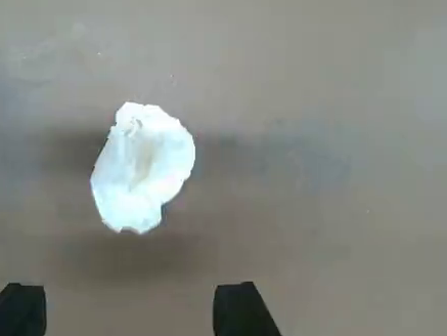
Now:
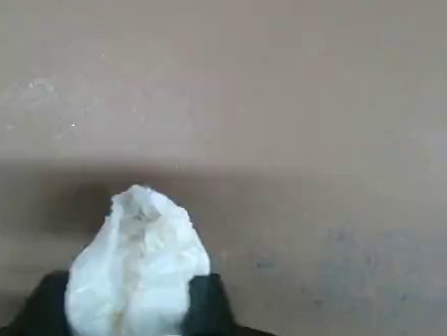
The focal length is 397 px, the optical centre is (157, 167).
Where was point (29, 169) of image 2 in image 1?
[72, 85]
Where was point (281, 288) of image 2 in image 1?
[239, 159]
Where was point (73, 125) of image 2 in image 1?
[99, 55]
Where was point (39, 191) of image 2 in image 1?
[80, 99]
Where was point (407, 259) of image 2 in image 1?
[324, 139]
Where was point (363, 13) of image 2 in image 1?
out of view
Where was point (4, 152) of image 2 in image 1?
[56, 74]
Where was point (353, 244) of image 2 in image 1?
[287, 129]
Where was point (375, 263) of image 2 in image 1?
[302, 142]
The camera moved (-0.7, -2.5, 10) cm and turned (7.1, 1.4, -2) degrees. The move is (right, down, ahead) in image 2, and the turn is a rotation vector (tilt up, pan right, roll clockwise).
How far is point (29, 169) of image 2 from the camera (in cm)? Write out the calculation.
In image 1: (72, 85)
Lens distortion: small
Corrected for the turn = (72, 85) rotated by (-7.1, -1.4, 2) degrees = (65, 132)
Disparity in y = 132 - 169 = -37 px
Pixels from centre = 132 - 167 = -35 px
Depth = (focal length × move down - pixels from centre × move ahead) / disparity = (397 × (-2.5) - (-35) × 10) / (-37) = (-992.5 - (-350)) / (-37) = -642.5 / (-37) = 17.4 cm
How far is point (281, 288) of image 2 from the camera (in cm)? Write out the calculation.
In image 1: (239, 159)
Lens distortion: small
Corrected for the turn = (239, 159) rotated by (-7.1, -1.4, 2) degrees = (229, 211)
Disparity in y = 211 - 288 = -77 px
Pixels from centre = 211 - 167 = 44 px
Depth = (focal length × move down - pixels from centre × move ahead) / disparity = (397 × (-2.5) - 44 × 10) / (-77) = (-992.5 - 440) / (-77) = -1432.5 / (-77) = 18.6 cm
